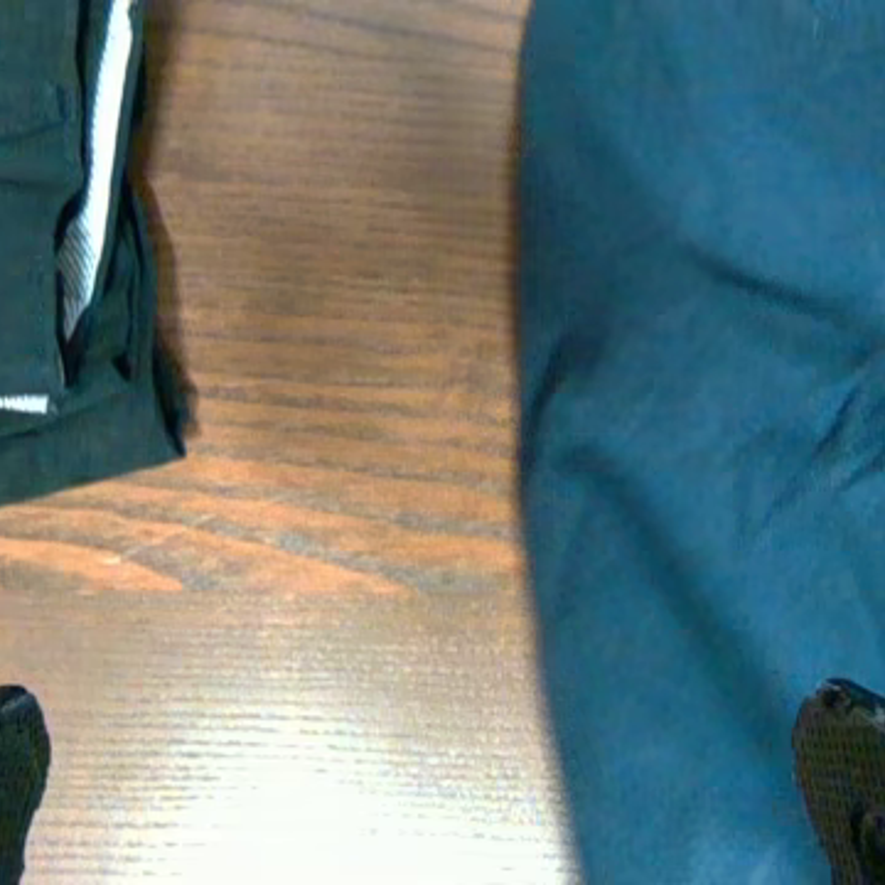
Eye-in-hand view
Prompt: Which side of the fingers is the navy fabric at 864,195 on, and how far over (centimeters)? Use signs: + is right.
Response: 16

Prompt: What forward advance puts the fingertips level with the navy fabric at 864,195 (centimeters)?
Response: 23

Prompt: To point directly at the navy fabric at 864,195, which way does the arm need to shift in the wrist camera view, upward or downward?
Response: up

